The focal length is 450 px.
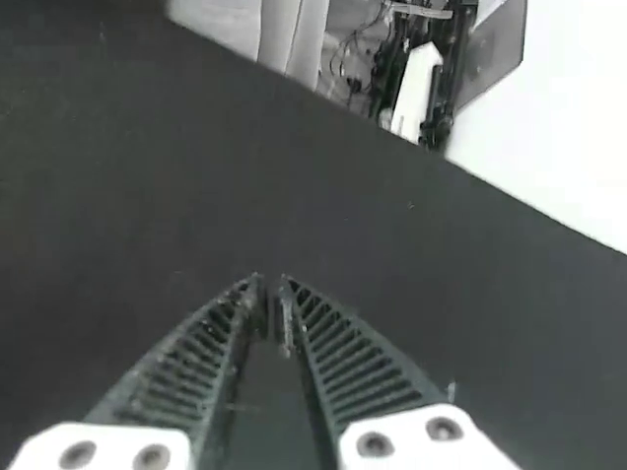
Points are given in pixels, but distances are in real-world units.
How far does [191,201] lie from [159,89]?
0.086 metres

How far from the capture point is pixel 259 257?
0.299 m

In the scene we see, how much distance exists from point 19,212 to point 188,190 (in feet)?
0.319

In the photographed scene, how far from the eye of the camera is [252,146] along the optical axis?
322mm

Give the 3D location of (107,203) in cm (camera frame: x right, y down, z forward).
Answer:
(-12.7, -2.0, 27.5)

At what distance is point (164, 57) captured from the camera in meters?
0.320

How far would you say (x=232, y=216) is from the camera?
299 millimetres

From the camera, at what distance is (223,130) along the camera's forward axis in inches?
12.47

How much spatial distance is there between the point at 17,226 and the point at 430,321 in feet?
0.913

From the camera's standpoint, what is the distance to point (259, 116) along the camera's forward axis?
33.1 cm

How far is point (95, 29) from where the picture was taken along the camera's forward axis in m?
0.311

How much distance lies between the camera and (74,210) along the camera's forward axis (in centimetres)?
26.9

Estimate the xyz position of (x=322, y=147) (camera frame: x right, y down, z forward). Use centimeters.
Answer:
(0.7, -6.8, 34.5)

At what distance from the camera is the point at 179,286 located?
276 mm

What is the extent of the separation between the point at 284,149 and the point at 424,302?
0.508ft

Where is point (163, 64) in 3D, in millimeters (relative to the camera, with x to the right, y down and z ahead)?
(-108, -122, 317)

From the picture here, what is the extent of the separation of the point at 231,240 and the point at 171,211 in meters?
0.043

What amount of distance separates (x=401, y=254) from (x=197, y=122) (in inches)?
7.02
